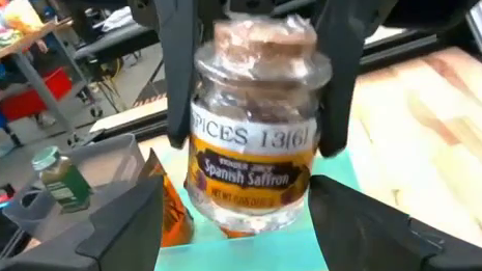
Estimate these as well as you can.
How wide does the jar at (262, 68) measure (millimeters)? Answer in a sentence.
The breadth of the jar at (262, 68) is about 35 millimetres.
Find the depth of the jar at (262, 68). Report lengths in millimeters. Answer in a sentence.
The camera sees the jar at (262, 68) at a depth of 83 millimetres.
Need to know how long the jar at (262, 68) is before moving on. Report lengths in millimeters. Answer in a sentence.
Physically, the jar at (262, 68) is about 60 millimetres in length.
